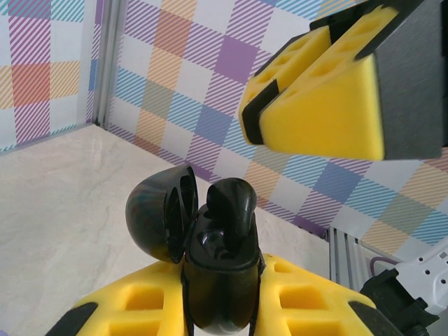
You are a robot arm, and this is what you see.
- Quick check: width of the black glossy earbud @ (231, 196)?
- 0.013 m
